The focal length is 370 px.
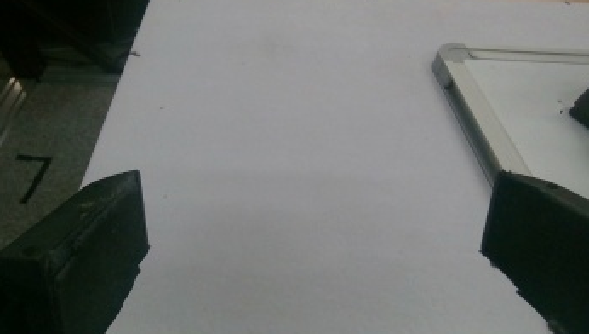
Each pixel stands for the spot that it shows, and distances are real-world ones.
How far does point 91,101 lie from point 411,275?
4.021 ft

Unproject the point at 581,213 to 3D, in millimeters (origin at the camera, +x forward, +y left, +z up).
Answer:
(77, -58, -10)

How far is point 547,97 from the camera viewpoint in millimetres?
262

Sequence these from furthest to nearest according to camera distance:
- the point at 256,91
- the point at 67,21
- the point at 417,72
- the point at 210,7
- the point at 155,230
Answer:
the point at 67,21, the point at 210,7, the point at 417,72, the point at 256,91, the point at 155,230

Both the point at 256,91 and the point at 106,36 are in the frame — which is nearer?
the point at 256,91

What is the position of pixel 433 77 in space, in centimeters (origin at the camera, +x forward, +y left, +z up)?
(28.1, -10.2, 6.6)

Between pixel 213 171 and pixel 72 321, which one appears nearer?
pixel 72 321

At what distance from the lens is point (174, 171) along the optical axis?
0.633ft

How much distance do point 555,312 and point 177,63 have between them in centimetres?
24.6

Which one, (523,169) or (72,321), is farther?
(523,169)

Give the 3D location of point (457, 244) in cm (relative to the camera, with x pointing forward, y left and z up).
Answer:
(18.4, -8.0, -3.8)

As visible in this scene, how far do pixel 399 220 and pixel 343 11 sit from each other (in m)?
0.22

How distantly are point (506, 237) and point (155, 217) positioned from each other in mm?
143

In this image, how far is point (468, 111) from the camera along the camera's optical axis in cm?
24.1

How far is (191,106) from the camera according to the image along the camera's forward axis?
22.9 centimetres

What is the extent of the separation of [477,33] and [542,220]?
29.9 centimetres

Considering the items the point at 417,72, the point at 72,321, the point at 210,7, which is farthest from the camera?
the point at 210,7

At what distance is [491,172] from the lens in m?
0.22

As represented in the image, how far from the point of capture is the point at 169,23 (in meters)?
0.29

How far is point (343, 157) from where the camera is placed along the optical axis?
215mm

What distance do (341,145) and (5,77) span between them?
1.32m

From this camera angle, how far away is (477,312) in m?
0.16

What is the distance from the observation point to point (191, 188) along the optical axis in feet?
0.61
